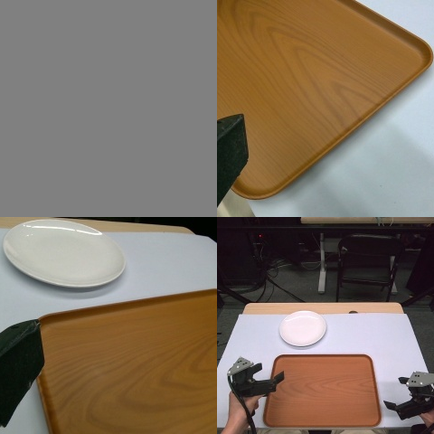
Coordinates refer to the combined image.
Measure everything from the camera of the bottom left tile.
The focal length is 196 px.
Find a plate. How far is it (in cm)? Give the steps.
Location: (63, 253)
Edge pixels: (3, 244), (125, 262)
Size in pixels = √((125 − 3)² + (262 − 244)²) = 123 px
Real size ≈ 19.6 cm
Distance from the camera = focal length × real size ÷ size in pixels = 196 × 19.6 ÷ 123 = 31.2 cm
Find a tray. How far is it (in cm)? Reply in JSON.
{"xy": [146, 366], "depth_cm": 23.9}
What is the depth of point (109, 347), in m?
0.24
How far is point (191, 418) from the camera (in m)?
0.21
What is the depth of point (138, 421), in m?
0.20
